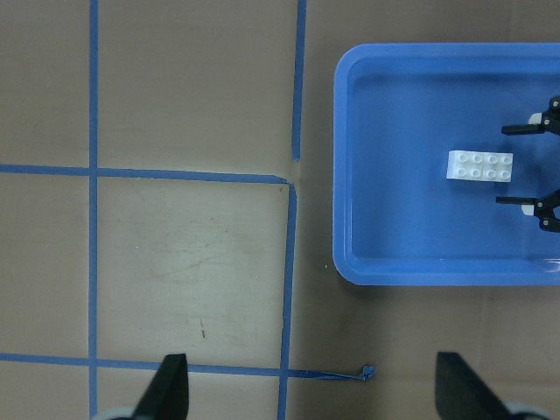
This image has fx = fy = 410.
Is the fingertip distance to the tray at x=395, y=255 shorter than 60 cm?
Yes
